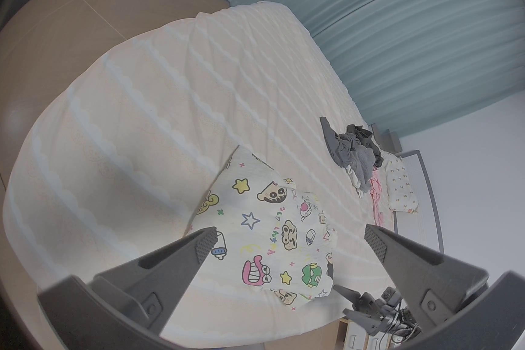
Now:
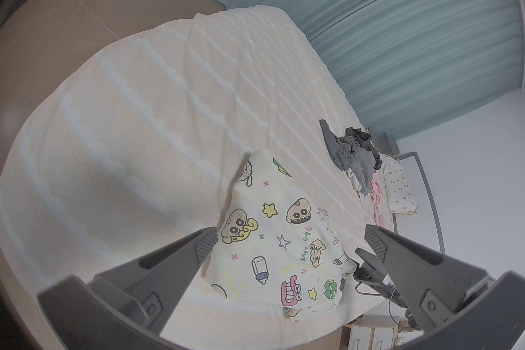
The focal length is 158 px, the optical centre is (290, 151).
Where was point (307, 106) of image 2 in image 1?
[307, 103]
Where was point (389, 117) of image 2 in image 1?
[393, 115]
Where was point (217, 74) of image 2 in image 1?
[218, 74]
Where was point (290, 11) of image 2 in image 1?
[294, 7]
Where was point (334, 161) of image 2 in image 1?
[334, 158]
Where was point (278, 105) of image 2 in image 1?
[277, 102]
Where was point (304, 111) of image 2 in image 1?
[304, 109]
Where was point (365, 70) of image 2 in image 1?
[369, 67]
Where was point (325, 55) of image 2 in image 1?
[328, 51]
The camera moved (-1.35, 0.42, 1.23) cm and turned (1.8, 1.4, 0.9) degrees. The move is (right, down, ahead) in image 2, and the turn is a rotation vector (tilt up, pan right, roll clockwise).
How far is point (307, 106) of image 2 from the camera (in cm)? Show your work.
In image 1: (307, 103)
Lens distortion: small
Without the rotation = (307, 103) rotated by (-1.8, -1.4, -0.9) degrees = (302, 108)
Parallax in x = 302 − 307 = -5 px, too small to triangulate
Depth ≈ 55.3 cm
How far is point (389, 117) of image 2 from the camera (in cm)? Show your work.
In image 1: (393, 115)
Lens distortion: too large to triangulate
Depth ≈ 171.7 cm
